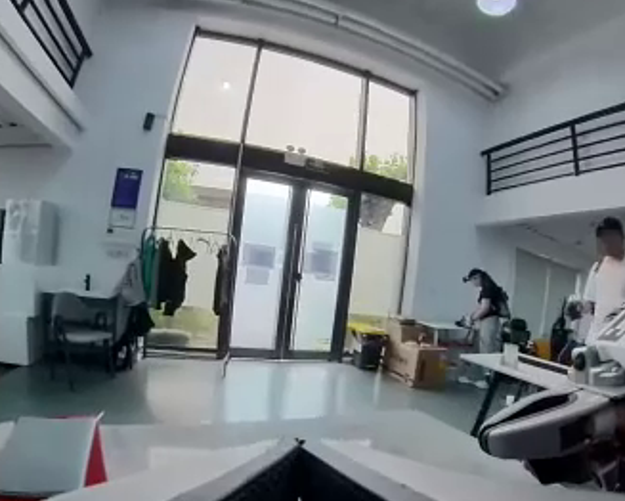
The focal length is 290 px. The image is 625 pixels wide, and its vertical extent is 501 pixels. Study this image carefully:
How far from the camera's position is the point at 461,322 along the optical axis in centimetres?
367.4

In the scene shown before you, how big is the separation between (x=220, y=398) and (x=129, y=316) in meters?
1.369

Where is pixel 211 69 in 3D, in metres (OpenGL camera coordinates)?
(-1.295, 2.449, -3.513)

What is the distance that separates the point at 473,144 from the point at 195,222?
14.523 ft

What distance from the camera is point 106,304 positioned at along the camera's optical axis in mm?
2418

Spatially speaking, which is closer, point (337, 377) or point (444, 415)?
point (444, 415)

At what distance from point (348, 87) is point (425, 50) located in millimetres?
1257

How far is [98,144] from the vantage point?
273.2 centimetres

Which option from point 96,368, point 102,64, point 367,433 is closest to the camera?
point 367,433

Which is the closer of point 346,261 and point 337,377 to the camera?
point 337,377

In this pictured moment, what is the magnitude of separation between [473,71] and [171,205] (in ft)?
15.754

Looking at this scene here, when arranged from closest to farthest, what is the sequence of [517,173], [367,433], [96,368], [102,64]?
[367,433], [96,368], [102,64], [517,173]

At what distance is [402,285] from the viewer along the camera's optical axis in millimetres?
4161

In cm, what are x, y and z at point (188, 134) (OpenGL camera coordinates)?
(-148.3, 145.1, -331.6)

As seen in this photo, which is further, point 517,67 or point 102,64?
point 517,67

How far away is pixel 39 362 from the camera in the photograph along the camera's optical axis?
2.031 meters

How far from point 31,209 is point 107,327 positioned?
1440mm

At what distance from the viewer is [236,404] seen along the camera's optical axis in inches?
84.08

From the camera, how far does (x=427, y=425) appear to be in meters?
0.699

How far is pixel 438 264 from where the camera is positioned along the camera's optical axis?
4076 mm

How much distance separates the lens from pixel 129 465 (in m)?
0.367

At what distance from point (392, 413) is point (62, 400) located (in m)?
2.355

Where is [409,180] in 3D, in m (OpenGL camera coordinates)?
(1.474, 1.082, -4.341)
